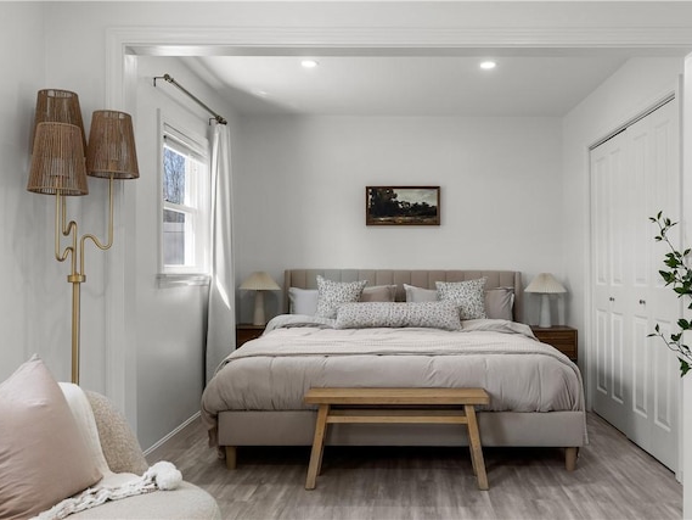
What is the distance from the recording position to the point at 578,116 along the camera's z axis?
5.27 m

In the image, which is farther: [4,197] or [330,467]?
[330,467]

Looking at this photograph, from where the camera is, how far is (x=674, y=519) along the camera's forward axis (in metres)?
2.88

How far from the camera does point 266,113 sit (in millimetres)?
5736

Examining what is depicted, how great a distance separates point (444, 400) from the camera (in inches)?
129

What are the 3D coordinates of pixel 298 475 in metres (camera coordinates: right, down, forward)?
(-0.27, 1.24, 3.48)

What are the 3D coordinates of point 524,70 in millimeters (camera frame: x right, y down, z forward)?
(1296, -1375, 4399)

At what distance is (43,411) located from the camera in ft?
5.74

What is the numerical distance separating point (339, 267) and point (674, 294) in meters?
3.02

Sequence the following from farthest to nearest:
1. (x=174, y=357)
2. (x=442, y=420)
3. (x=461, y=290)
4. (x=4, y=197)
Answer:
(x=461, y=290), (x=174, y=357), (x=442, y=420), (x=4, y=197)

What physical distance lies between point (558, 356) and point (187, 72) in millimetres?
3205

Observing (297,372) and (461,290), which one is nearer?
(297,372)

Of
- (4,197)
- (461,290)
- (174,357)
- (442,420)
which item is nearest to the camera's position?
(4,197)

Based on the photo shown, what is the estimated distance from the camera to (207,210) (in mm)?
5063

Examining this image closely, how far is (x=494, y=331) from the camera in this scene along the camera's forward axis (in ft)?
15.0

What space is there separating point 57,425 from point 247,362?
6.19 feet

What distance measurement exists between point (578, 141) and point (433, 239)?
5.02 feet

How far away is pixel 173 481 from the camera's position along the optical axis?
1.91 m

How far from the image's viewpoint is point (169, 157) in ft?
14.6

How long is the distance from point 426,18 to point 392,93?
2.33 m

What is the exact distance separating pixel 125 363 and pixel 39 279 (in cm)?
51

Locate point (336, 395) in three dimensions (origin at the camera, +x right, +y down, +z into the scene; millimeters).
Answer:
(-53, 741, 3328)

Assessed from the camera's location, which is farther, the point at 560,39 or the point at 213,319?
the point at 213,319
